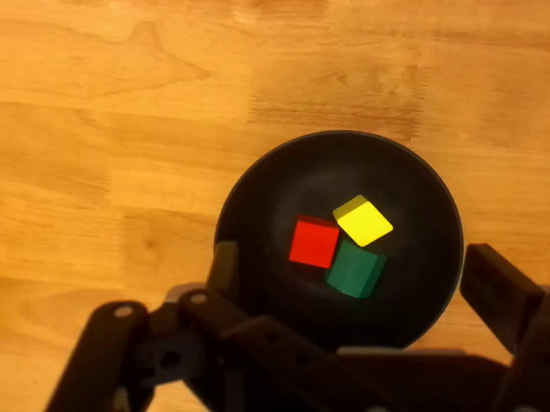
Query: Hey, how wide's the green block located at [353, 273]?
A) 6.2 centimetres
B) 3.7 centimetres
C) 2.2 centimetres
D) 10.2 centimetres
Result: B
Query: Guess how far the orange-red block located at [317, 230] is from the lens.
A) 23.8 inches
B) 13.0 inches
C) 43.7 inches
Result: B
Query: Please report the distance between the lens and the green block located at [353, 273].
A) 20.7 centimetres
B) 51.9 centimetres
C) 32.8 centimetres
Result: C
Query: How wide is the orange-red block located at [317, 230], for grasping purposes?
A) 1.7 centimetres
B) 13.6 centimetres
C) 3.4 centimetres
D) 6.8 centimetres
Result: C
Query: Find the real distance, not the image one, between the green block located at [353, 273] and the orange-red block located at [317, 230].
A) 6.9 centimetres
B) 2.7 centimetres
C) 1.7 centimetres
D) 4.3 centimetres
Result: D
